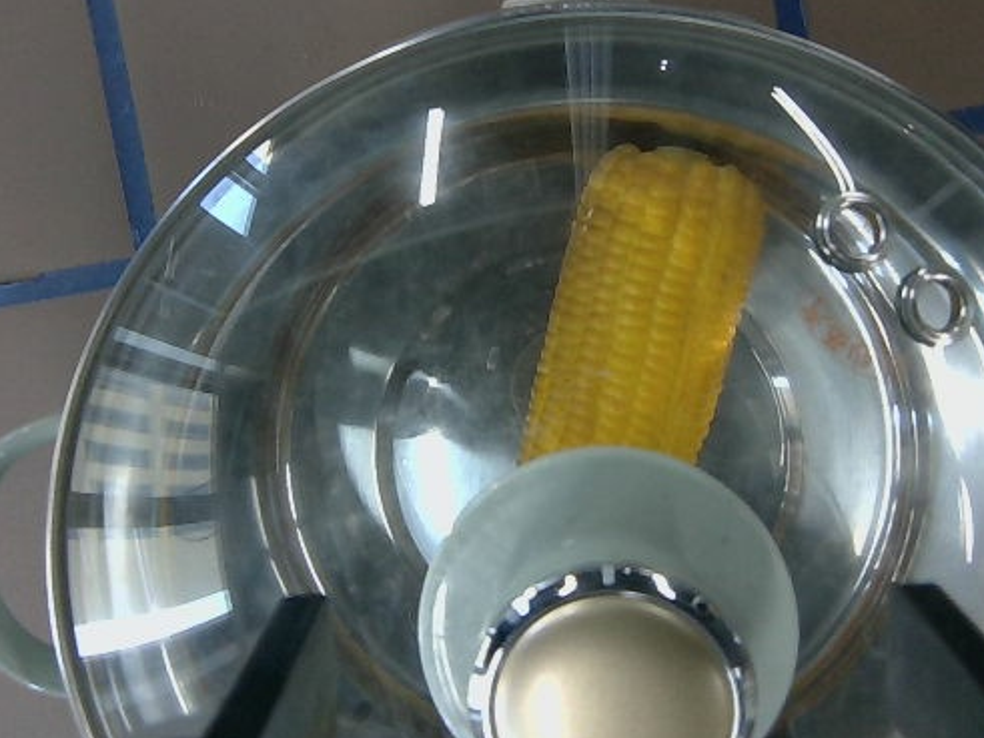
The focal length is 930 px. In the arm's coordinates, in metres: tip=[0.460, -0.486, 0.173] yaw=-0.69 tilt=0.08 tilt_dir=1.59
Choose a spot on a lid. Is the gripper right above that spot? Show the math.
Lid: pixel (309, 372)
Where the gripper would land: (603, 608)
Offset right in the image: about -0.080 m
Offset up in the image: about 0.028 m
Image right, in the arm's axes = (cos(yaw), sin(yaw)) = (cos(-0.69), sin(-0.69)) = (0.771, -0.637)
Image up, in the arm's axes = (-sin(yaw), cos(yaw)) = (0.637, 0.771)
Move = offset right * image right + offset up * image up = -0.080 * (0.771, -0.637) + 0.028 * (0.637, 0.771) = (-0.044, 0.073) m
Goal = tip + move = (0.460, -0.486) + (-0.044, 0.073) = (0.416, -0.413) m
Length of the move = sqrt((-0.044)^2 + 0.073^2) = 0.085 m
Lined up (within 0.02 m)? 0.085 >= 0.02, so no
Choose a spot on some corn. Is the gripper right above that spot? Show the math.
Corn: pixel (670, 225)
Where the gripper would land: (603, 608)
Offset right in the image: about 0.019 m
Offset up in the image: about 0.066 m
Image right, in the arm's axes = (cos(yaw), sin(yaw)) = (cos(-0.69), sin(-0.69)) = (0.771, -0.637)
Image up, in the arm's axes = (-sin(yaw), cos(yaw)) = (0.637, 0.771)
Move = offset right * image right + offset up * image up = 0.019 * (0.771, -0.637) + 0.066 * (0.637, 0.771) = (0.057, 0.039) m
Goal = tip + move = (0.460, -0.486) + (0.057, 0.039) = (0.517, -0.447) m
Length of the move = sqrt(0.057^2 + 0.039^2) = 0.069 m
Lined up (within 0.02 m)? 0.069 >= 0.02, so no
